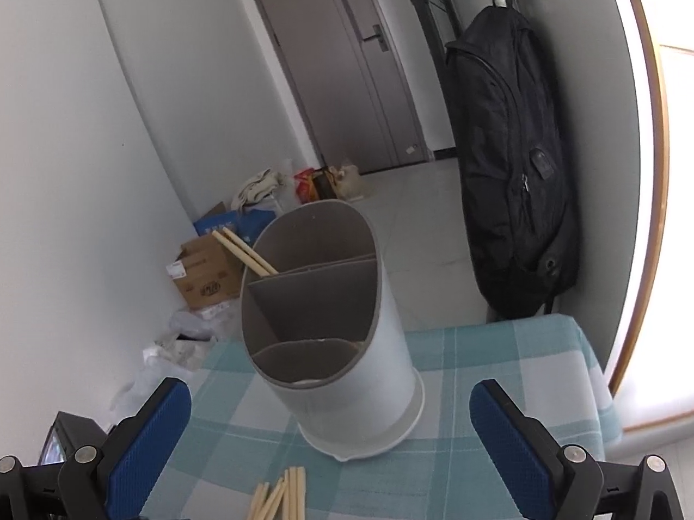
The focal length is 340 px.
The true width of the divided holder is 104 mm.
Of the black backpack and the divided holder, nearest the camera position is the divided holder.
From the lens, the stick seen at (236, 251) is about 250 mm away.
